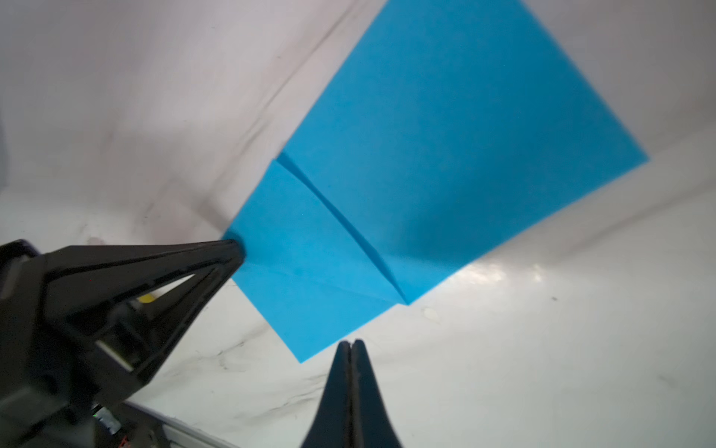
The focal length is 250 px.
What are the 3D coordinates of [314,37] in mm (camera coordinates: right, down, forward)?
(-15, -71, 110)

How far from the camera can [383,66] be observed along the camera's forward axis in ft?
0.340

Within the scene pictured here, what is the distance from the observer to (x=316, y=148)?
0.125 metres

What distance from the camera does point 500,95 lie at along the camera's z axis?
0.093 m

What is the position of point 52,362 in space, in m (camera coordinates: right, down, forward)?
(-0.110, 0.052, 0.092)

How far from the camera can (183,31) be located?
131 millimetres

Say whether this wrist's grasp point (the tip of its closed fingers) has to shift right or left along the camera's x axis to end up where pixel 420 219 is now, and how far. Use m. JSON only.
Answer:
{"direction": "right", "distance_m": 0.034}

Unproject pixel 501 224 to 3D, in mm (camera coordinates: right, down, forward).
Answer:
(65, 5, 106)

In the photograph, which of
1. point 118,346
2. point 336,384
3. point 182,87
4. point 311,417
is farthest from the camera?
point 311,417

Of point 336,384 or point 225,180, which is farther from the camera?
point 225,180

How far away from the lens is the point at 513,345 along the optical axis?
120mm

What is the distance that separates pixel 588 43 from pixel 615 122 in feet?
0.086

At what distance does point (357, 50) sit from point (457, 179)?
66 millimetres

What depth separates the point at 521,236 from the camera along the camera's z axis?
0.105 metres

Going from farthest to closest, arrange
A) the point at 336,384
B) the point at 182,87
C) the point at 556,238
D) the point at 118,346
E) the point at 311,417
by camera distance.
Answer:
the point at 311,417 > the point at 182,87 > the point at 118,346 > the point at 556,238 > the point at 336,384

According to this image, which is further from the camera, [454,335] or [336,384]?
[454,335]

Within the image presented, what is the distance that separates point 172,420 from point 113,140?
0.954 ft

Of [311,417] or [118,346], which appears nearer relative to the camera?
[118,346]

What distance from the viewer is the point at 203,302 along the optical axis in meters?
0.149

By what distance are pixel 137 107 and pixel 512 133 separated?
0.211 meters

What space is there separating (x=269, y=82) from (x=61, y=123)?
0.196m

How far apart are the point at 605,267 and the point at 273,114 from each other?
6.19 inches

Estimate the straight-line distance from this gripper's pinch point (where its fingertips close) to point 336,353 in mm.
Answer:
12

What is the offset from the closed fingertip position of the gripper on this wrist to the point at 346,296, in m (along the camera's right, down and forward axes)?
(0.000, -0.004, 0.051)

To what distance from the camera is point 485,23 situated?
0.089 meters

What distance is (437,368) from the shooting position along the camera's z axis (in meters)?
0.138

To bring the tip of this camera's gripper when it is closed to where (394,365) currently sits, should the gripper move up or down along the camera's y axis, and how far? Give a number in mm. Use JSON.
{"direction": "down", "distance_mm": 35}
